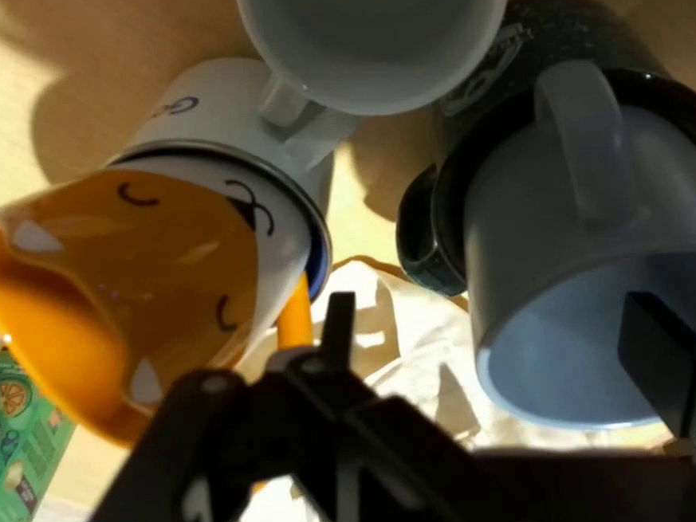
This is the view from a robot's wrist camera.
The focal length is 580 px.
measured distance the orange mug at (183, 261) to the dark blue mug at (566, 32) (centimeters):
14.9
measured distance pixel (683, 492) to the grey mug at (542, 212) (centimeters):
8.5
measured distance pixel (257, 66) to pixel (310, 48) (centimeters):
7.0
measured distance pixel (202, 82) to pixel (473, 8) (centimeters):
11.7
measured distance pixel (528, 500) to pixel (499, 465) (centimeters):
0.8
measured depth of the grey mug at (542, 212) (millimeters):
155
